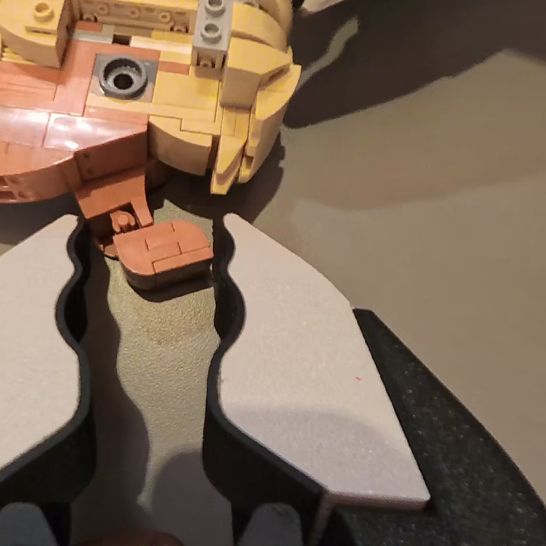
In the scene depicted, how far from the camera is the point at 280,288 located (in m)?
0.101

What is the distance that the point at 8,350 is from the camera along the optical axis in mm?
74

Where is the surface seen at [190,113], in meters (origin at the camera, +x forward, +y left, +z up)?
(0.116, 0.021, 0.039)

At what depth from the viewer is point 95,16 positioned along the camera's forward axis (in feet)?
0.389

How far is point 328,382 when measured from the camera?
8.2 centimetres

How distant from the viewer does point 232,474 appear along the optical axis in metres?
0.073

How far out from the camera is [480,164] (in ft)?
0.559

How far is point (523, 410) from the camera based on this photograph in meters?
0.156

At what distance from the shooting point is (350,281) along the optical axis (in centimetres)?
15.4

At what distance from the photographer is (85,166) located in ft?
0.374
